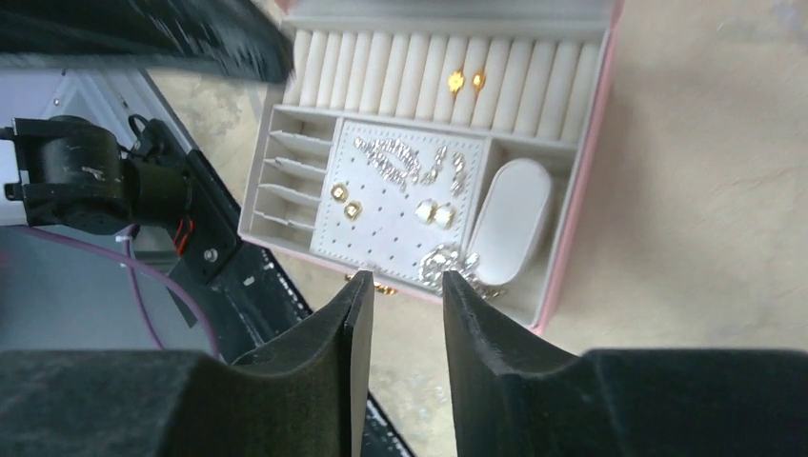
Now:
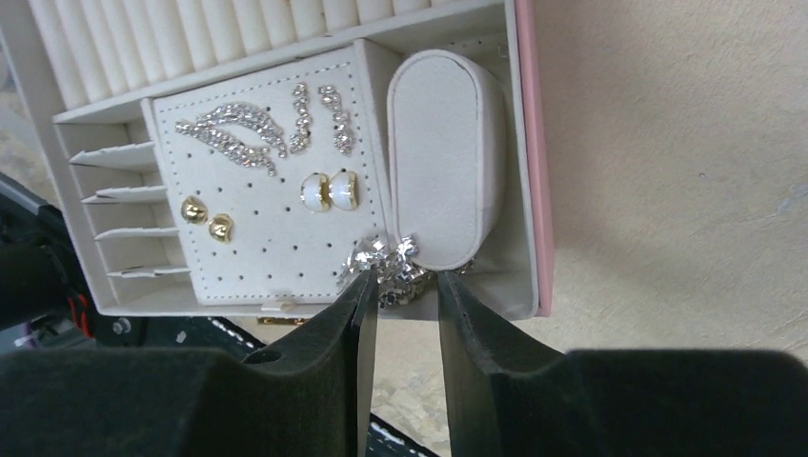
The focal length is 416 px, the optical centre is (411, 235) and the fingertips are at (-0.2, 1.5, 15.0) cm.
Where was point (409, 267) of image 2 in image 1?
[468, 273]
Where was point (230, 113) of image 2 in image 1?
[392, 146]
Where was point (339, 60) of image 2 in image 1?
[473, 143]
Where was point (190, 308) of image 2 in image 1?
[302, 253]
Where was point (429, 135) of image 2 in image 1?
[510, 204]
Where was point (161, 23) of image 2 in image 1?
[370, 80]
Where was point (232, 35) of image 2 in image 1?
[411, 104]
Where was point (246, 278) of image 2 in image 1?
[352, 247]
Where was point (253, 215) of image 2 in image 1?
[377, 210]
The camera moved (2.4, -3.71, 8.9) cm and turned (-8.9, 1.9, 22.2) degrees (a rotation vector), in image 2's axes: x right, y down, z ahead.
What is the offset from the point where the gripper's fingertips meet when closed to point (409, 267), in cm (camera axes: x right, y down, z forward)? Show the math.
Same point in image 1: (468, 273)
Lens distortion: small
Corrected for the turn = (468, 273) rotated by (8.9, -1.9, -22.2) degrees = (452, 188)
Disparity in y = 188 − 267 = -79 px
Pixels from centre = 188 − 235 = -47 px
Depth = (focal length × move down − pixels from centre × move ahead) / disparity = (416 × (-3.71) − (-47) × 8.9) / (-79) = (-1543.36 − (-418.3)) / (-79) = -1125.06 / (-79) = 14.2 cm
Right of the camera = (x − centre x) × depth / focal length = (409 − 411) × 14.2 / 416 = -0.1 cm
Down from the camera = (y − centre y) × depth / focal length = (267 − 235) × 14.2 / 416 = 1.1 cm
From the fingertips = (right, down, depth) − fingertips = (-0.1, 1.1, 14.2) − (-0.2, 1.5, 15.0) = (0.1, -0.4, -0.8) cm
If I closed now, would that point be between the fingertips? yes
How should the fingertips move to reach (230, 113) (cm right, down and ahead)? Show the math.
Same point in image 1: (392, 146)
Lens distortion: small
Corrected for the turn = (392, 146) rotated by (8.9, -1.9, -22.2) degrees = (331, 94)
Disparity in x = 331 − 230 = 101 px
Pixels from centre = 331 − 411 = -80 px
Depth = (focal length × move right − pixels from centre × move ahead) / disparity = (416 × 2.4 − (-80) × 8.9) / 101 = (998.4 − (-712)) / 101 = 1710.4 / 101 = 16.9 cm
Right of the camera ≈ -7.5 cm
Down from the camera ≈ -5.0 cm
From the fingertips = (right, down, depth) − fingertips = (-7.5, -5.0, 16.9) − (-0.2, 1.5, 15.0) = (-7.3, -6.5, 1.9) cm
If I closed now, would that point be between the fingertips? no
